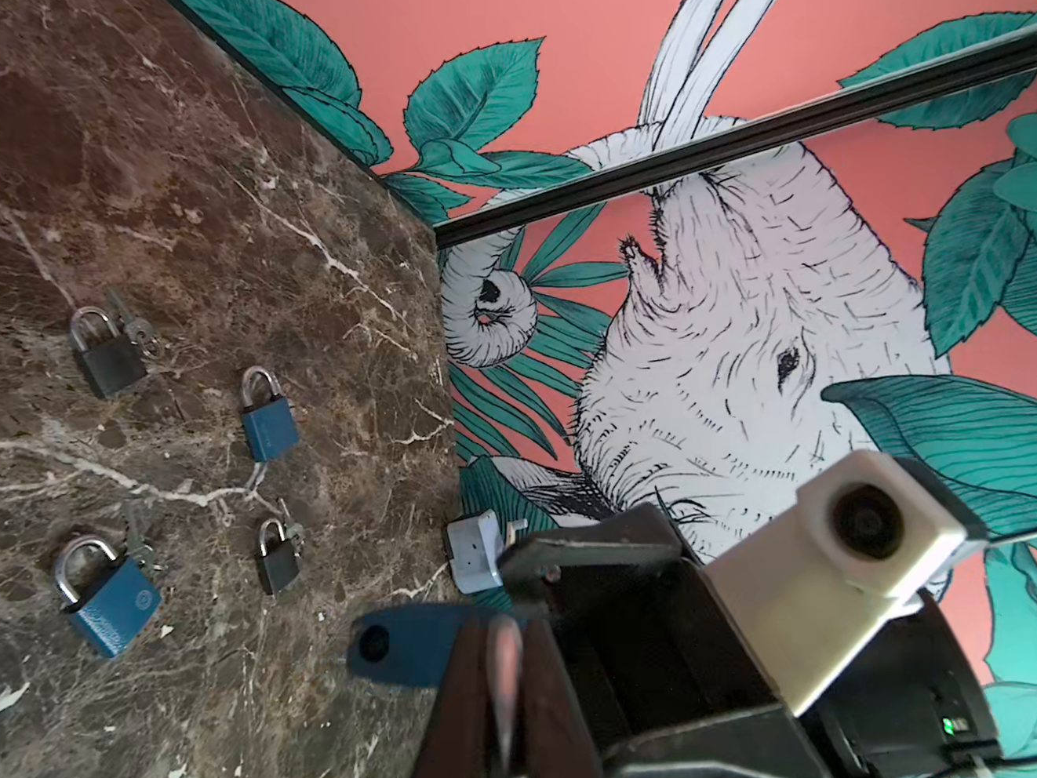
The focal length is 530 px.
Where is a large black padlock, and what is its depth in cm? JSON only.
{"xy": [110, 363], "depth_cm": 32.4}
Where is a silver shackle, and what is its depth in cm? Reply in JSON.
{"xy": [78, 543], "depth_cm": 29.0}
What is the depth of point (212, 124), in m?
0.455
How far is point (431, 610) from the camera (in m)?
0.114
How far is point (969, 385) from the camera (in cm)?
64.4
